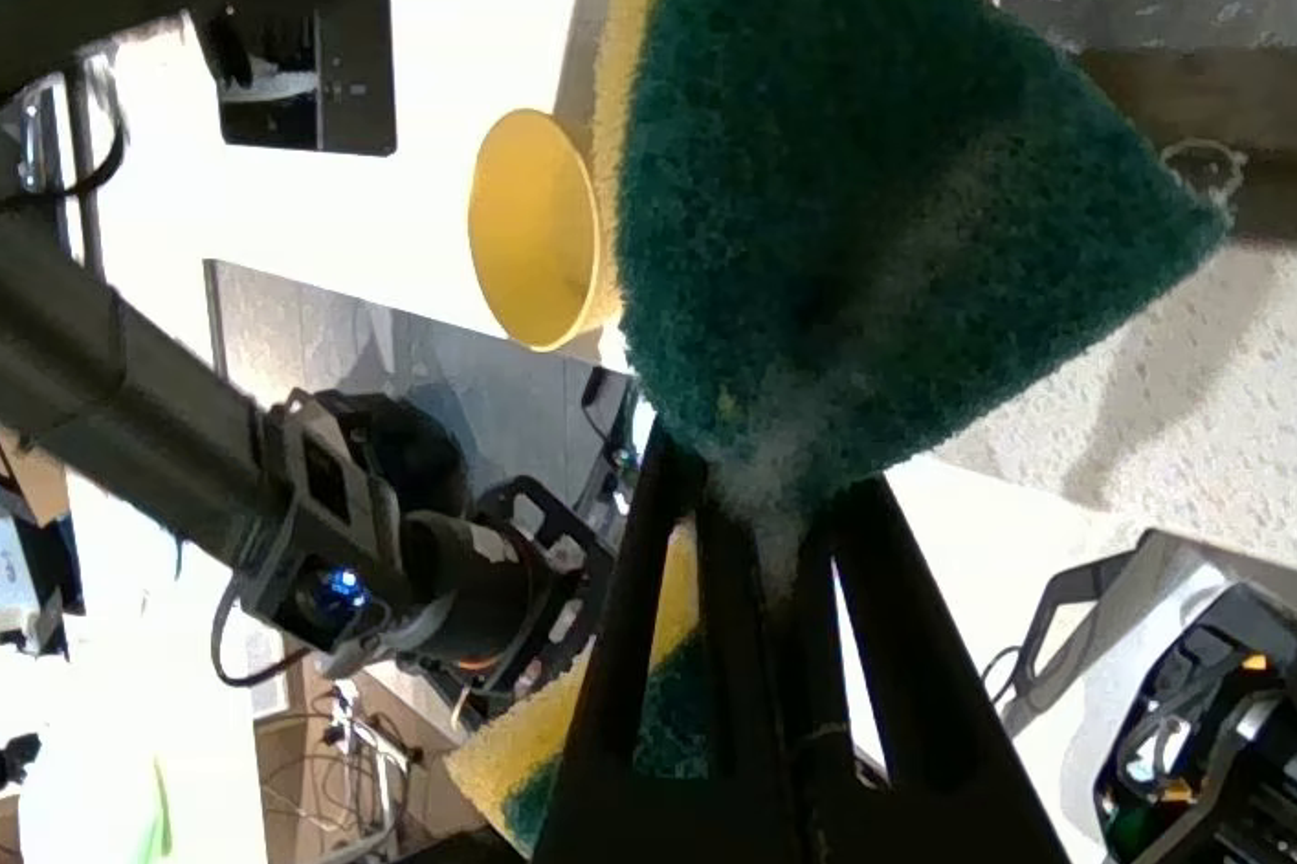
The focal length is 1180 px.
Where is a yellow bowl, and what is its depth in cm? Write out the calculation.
Pixel: (534, 226)
Endpoints: (506, 115), (564, 344)
Span in the image = √((564 - 506)² + (344 - 115)²) = 236 px
Real span ≈ 11.9 cm
Distance from the camera = focal length × real span / span in the image = 1180 × 11.9 / 236 = 59.5 cm
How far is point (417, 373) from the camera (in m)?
2.603
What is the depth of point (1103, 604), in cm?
113.9
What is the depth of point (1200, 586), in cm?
104.8
